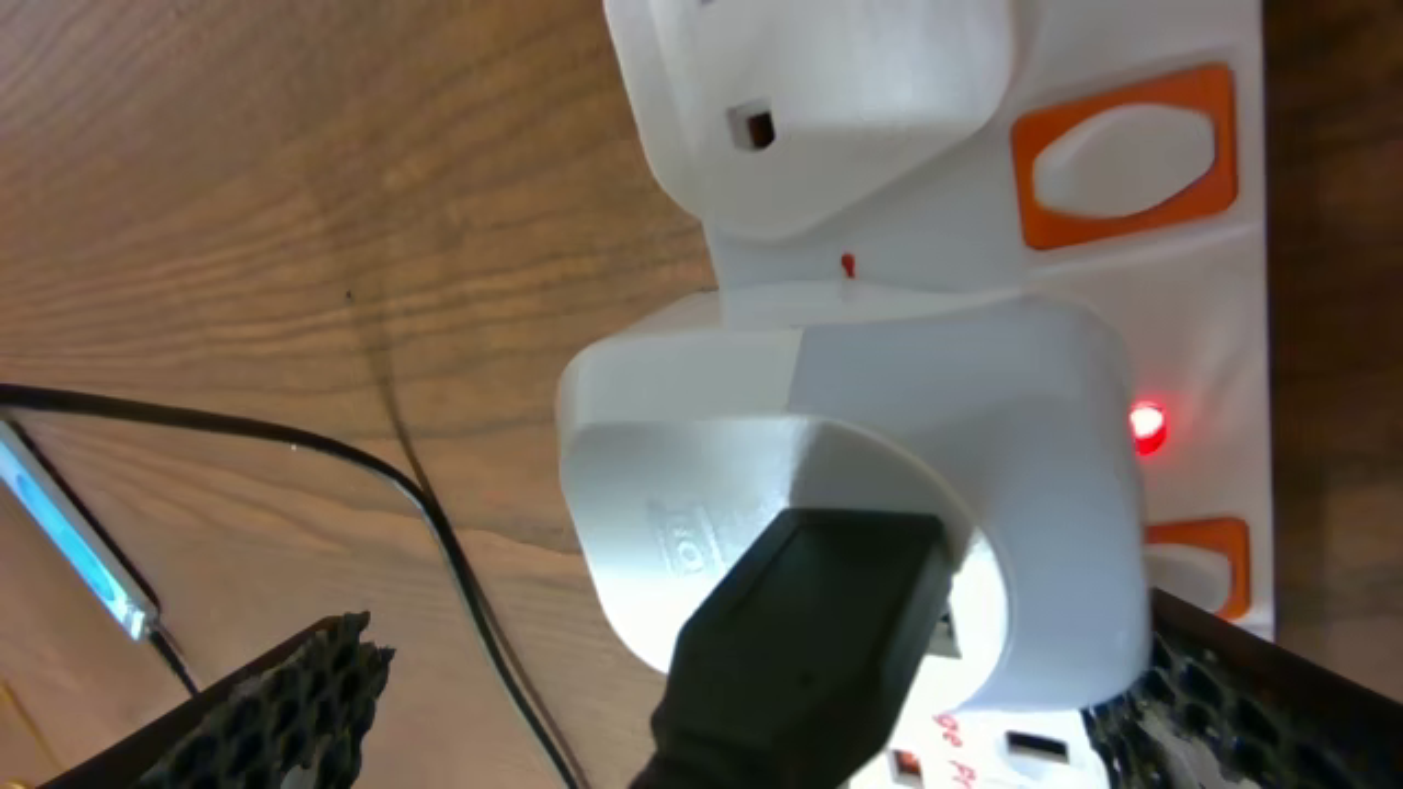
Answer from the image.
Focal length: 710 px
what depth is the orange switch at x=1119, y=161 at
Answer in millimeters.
77 mm
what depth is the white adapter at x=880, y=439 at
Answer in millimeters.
65 mm
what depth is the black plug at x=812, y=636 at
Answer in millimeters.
52 mm
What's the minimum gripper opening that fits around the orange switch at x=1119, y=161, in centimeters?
1.5 cm
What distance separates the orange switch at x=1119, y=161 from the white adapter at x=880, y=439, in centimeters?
4.3 cm
